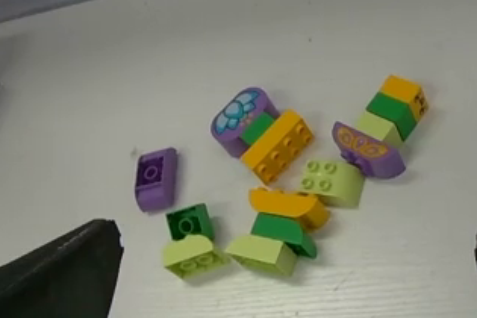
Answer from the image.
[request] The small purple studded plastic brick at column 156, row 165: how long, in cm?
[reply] 5.7 cm.
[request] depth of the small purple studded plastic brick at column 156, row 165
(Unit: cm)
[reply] 57.7 cm.
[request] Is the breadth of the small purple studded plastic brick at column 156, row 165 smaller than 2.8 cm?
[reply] No.
